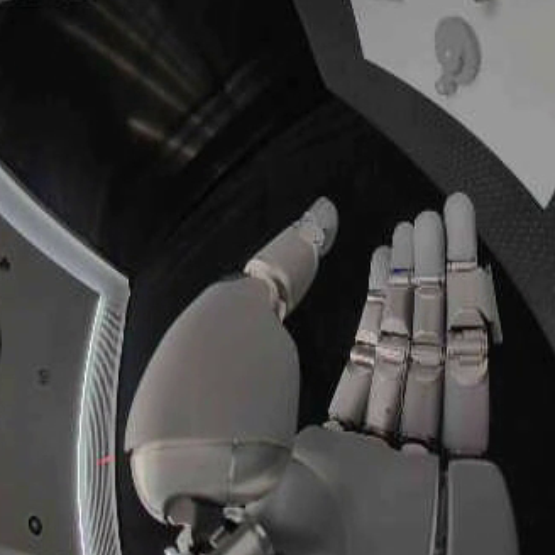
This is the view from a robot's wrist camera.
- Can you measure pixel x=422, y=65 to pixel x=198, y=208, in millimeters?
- approx. 1375 millimeters
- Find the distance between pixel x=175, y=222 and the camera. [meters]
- approx. 1.460 meters
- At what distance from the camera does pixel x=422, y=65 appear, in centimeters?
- approx. 20.2 centimeters
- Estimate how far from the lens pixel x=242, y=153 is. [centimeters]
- approx. 127.8 centimeters
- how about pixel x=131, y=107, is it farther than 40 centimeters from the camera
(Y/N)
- Y
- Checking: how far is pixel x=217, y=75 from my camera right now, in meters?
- approx. 0.945 meters
